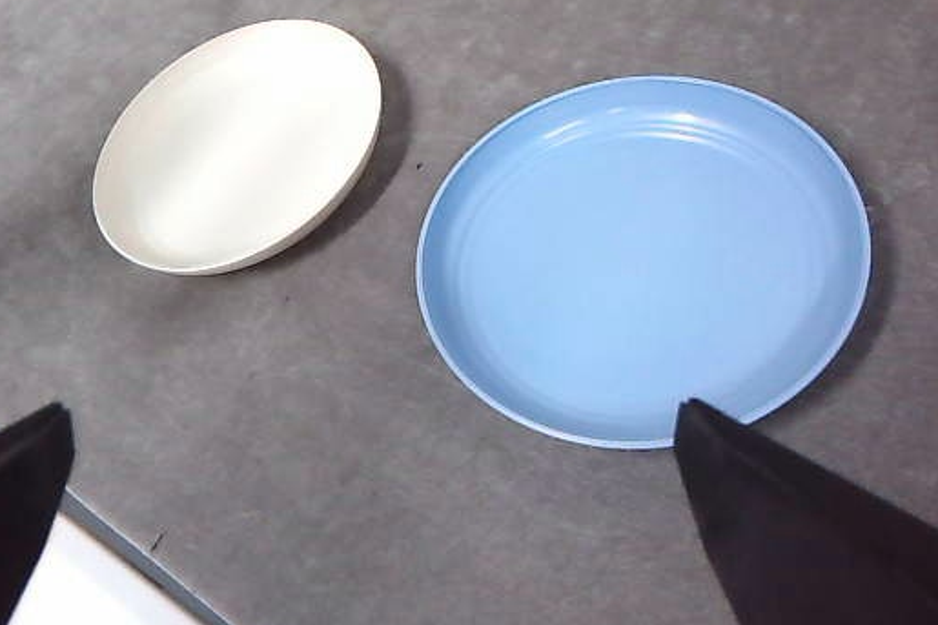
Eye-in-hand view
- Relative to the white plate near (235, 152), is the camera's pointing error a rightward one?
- yes
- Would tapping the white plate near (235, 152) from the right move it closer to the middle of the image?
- no
